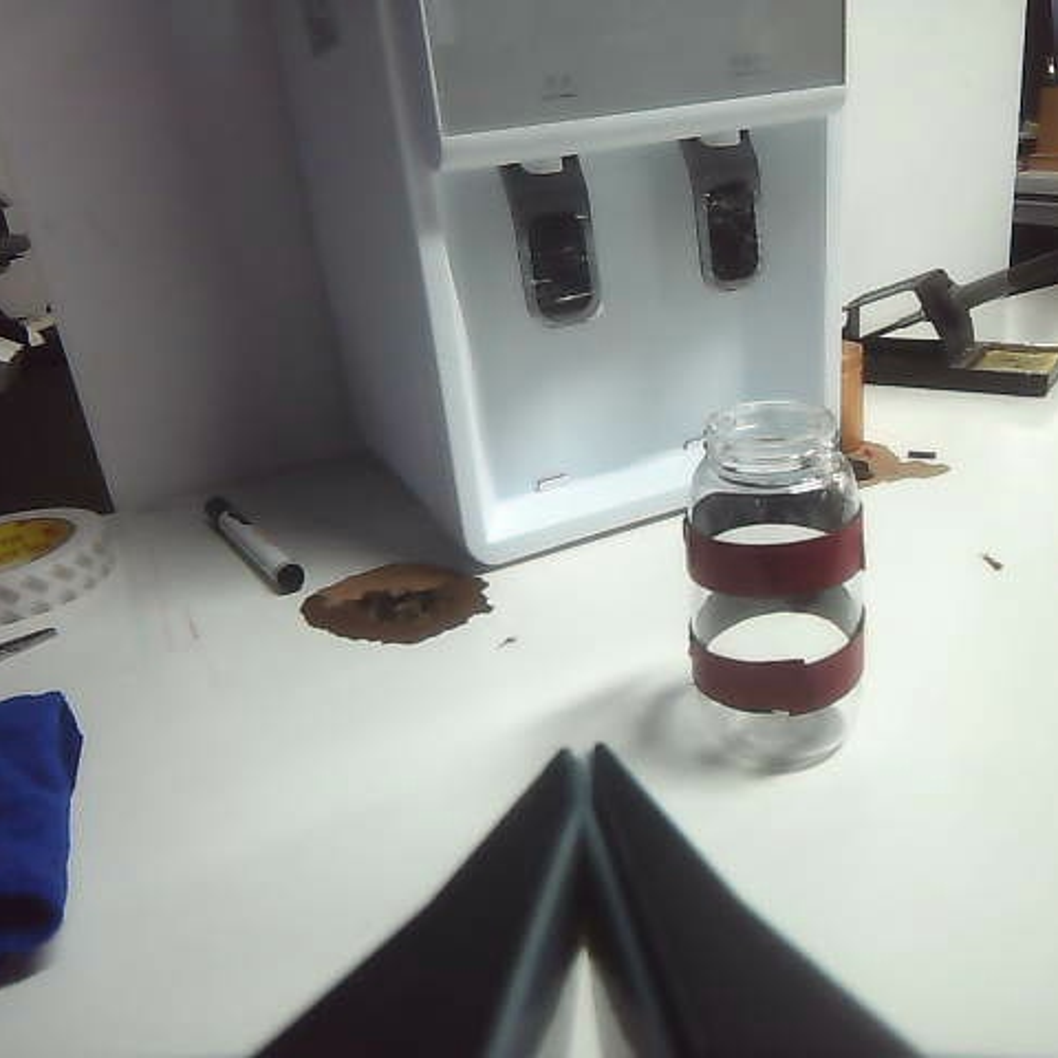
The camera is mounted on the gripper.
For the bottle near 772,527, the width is six centimetres.
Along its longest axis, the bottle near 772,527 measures fourteen centimetres.
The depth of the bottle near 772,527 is thirty-four centimetres.
